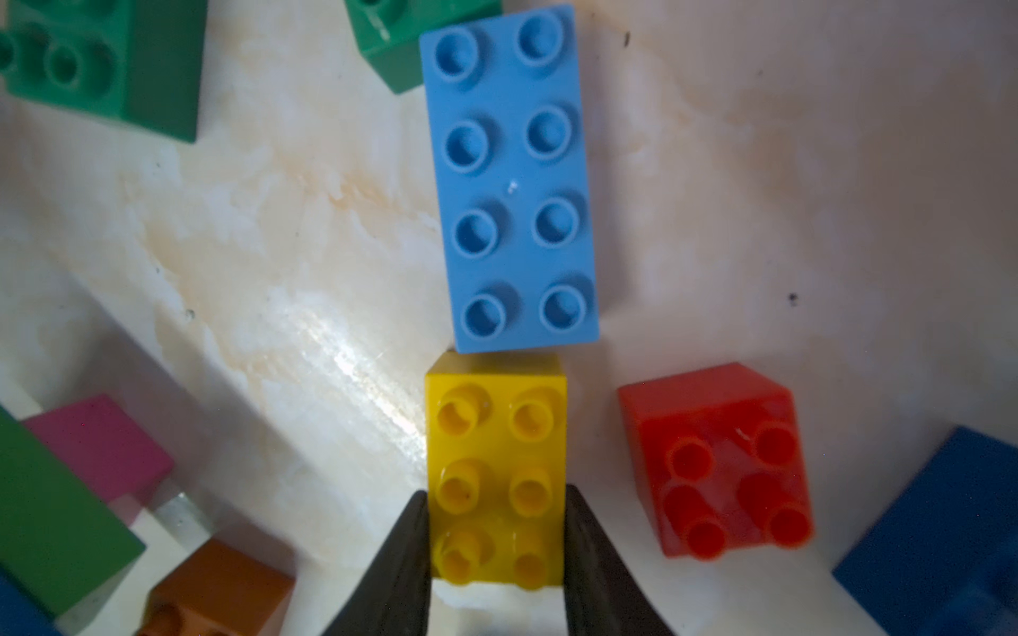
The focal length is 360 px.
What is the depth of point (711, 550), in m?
0.08
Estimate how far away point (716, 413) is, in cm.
7.8
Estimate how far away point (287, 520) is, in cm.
11.2
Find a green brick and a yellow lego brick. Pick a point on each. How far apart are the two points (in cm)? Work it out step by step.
Green brick: at (107, 58), depth ≈ 8.2 cm
Yellow lego brick: at (496, 396), depth ≈ 8.1 cm
Gap in the image plane ≈ 11.5 cm
Depth gap = 8.2 - 8.1 = 0.1 cm
Total distance = sqrt(gap in the image plane^2 + depth gap^2) = sqrt(11.5^2 + 0.1^2) = 11.5 cm
